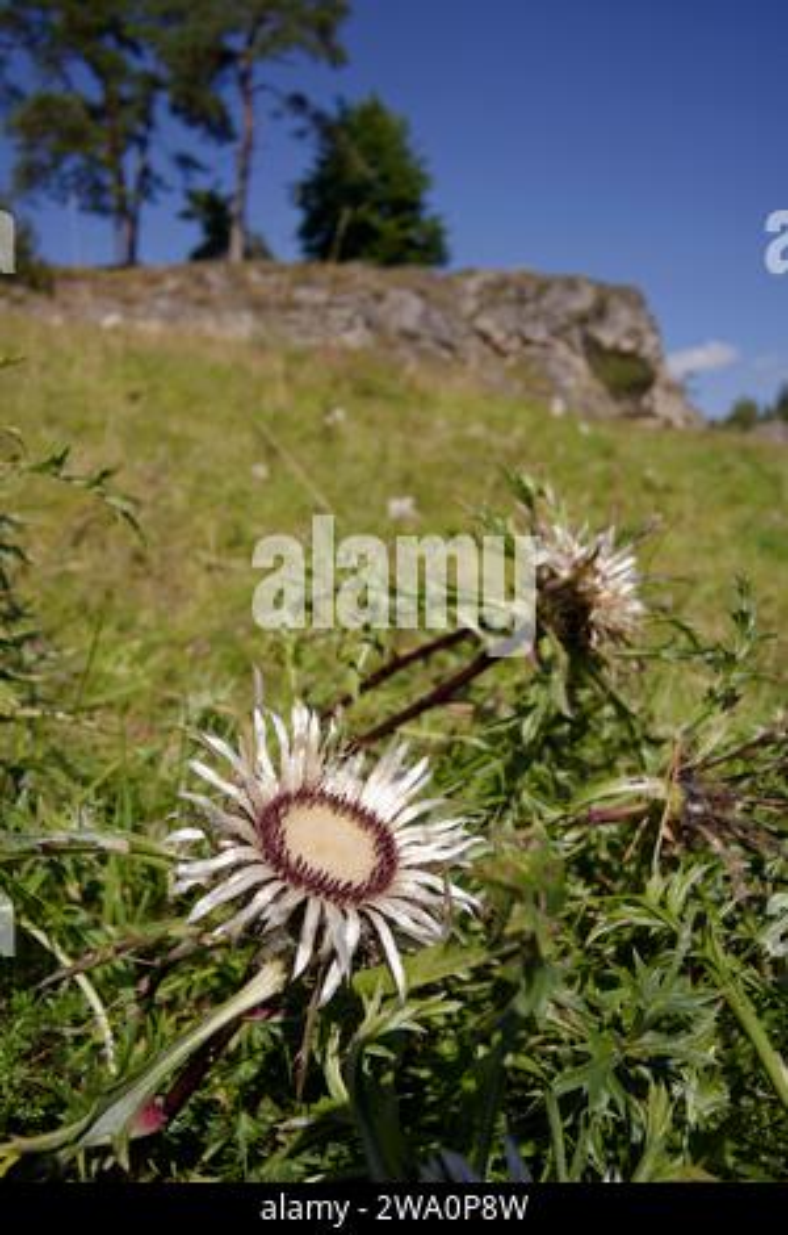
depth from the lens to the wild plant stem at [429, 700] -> 55.2 centimetres
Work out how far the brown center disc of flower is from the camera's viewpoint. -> 41.7 centimetres
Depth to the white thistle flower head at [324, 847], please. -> 41.7 centimetres
